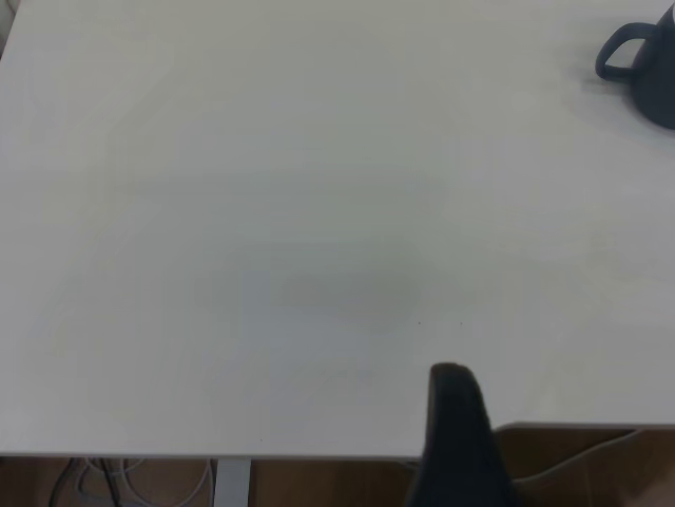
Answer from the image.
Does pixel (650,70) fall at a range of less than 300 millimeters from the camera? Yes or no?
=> No.
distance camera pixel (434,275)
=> About 506 millimeters.
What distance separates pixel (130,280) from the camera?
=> About 505 millimeters.
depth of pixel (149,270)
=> About 508 millimeters.
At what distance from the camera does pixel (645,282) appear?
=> About 503 millimeters.
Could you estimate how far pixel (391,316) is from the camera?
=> About 492 millimeters.
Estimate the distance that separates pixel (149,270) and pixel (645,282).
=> About 386 millimeters.
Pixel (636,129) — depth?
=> About 566 millimeters.
